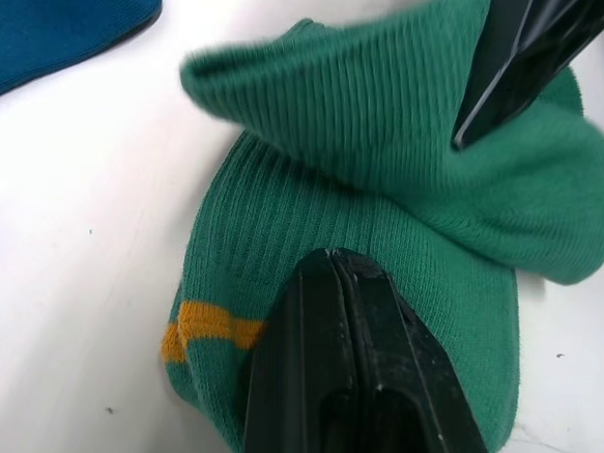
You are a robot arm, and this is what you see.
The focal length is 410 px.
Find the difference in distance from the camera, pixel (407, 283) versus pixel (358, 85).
Subtracting the depth of pixel (358, 85) from that of pixel (407, 283) gives 2.4 cm.
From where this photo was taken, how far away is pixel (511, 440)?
Pixel (511, 440) lies at roughly 10.5 cm from the camera.
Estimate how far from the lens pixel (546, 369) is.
From the viewpoint of this photo, pixel (546, 369) is 11.5 cm away.
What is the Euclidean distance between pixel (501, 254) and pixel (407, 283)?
Between pixel (501, 254) and pixel (407, 283), the distance is 2.9 cm.
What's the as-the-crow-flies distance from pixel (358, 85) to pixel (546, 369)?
The direct distance between pixel (358, 85) and pixel (546, 369) works out to 9.7 cm.
